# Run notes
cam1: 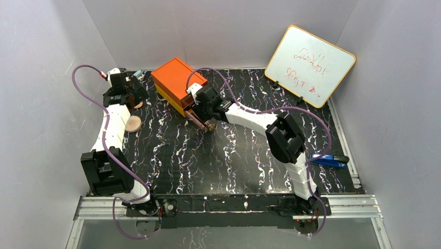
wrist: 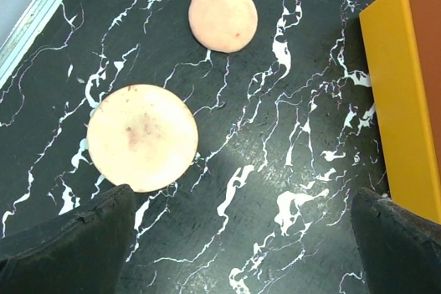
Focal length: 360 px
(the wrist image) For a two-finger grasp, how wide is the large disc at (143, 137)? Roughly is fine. Roughly 3 in
